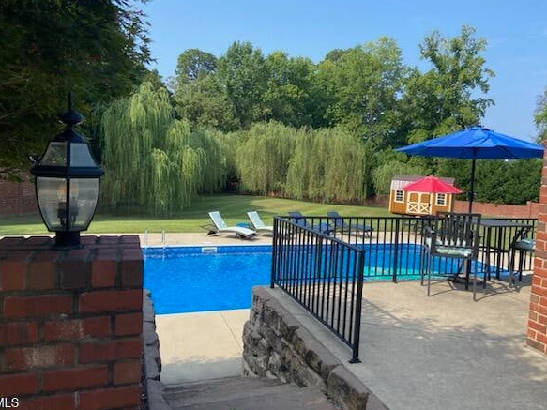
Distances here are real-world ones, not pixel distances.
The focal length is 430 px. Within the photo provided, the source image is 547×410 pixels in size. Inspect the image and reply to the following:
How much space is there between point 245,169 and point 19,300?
73.1 feet

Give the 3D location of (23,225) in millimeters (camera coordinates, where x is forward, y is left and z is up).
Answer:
(13566, 7764, -638)

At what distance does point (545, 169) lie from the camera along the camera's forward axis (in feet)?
11.3

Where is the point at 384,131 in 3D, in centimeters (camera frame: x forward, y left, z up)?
(3142, -814, 538)

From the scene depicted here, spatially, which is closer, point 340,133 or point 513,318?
point 513,318

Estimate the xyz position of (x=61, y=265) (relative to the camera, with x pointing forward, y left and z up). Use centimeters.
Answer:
(132, 64, -18)

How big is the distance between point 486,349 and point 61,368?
127 inches

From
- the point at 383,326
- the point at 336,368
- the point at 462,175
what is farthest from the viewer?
the point at 462,175

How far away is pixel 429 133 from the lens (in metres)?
28.8

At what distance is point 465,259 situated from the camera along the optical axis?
4912 millimetres

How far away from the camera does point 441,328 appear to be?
3919mm

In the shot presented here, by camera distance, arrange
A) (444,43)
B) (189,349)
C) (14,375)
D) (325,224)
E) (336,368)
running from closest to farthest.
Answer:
(14,375) < (336,368) < (189,349) < (325,224) < (444,43)

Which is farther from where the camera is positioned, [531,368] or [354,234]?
[354,234]

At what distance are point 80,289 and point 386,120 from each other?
31.6 metres

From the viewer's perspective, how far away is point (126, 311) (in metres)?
1.40

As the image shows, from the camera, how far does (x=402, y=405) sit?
2526 millimetres

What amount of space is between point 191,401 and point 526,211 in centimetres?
1991

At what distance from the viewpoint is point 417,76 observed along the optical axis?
95.7 feet

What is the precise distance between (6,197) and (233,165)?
11459mm

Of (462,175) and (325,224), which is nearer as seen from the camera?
(325,224)

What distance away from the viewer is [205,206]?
2051 cm

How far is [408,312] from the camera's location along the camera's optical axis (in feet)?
14.2

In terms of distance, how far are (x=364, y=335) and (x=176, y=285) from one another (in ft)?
21.3
